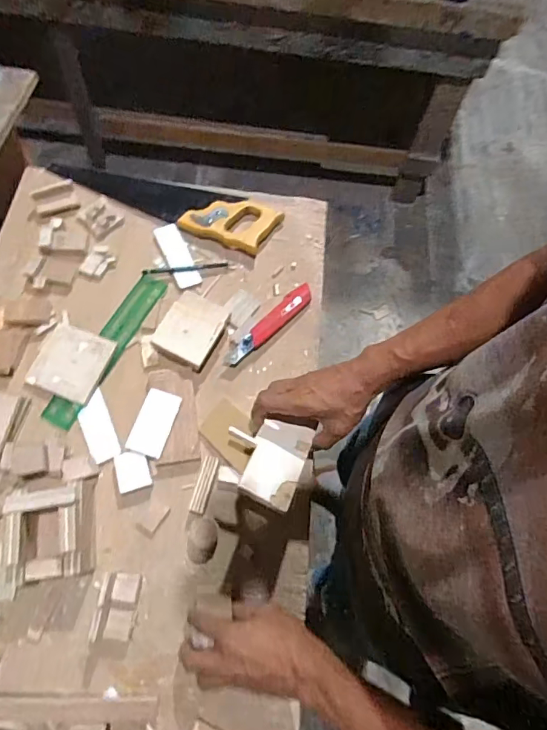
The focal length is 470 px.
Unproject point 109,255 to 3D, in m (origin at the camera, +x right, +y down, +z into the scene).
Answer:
(-0.259, -0.174, 0.724)

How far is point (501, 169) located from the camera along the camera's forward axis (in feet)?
5.941

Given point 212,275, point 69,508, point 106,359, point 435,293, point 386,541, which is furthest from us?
point 435,293

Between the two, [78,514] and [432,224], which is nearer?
[78,514]

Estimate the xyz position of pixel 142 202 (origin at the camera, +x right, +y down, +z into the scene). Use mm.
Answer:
(-232, -289, 805)

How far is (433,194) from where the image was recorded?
1.750 meters

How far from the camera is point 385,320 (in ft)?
5.187

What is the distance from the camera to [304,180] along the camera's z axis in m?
1.815

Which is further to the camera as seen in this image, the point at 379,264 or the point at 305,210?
the point at 379,264

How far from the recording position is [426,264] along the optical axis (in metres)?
1.670

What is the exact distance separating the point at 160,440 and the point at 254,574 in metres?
0.201

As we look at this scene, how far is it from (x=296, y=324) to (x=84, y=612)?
45.3cm

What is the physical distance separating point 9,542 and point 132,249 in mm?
436

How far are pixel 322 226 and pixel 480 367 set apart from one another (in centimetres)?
50.6

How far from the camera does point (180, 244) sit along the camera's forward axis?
0.740m

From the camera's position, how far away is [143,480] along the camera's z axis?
23.71 inches

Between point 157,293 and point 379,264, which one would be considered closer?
point 157,293

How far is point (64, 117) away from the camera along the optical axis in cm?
165.3

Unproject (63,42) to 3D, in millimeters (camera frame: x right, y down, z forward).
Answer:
(-645, -989, 1352)

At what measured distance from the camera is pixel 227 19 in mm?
1196

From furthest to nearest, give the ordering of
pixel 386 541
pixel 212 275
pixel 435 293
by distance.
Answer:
pixel 435 293 → pixel 212 275 → pixel 386 541

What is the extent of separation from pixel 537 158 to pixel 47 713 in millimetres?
2215

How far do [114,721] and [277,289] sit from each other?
0.555 m
